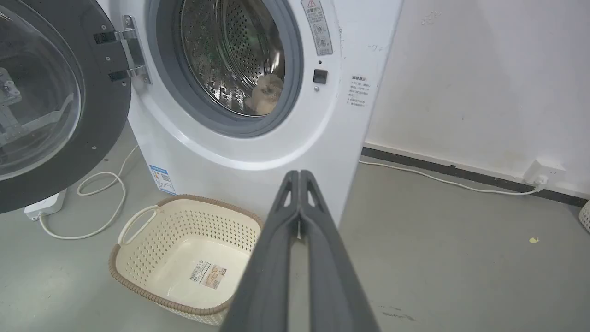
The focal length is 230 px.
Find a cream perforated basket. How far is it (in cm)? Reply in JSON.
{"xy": [179, 262], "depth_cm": 60.2}
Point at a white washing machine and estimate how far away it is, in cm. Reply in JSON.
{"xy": [242, 77], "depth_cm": 84.6}
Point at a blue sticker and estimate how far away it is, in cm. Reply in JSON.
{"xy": [160, 173], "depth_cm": 70.4}
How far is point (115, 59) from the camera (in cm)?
44.8
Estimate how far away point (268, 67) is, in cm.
79.8
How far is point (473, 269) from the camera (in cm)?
62.9
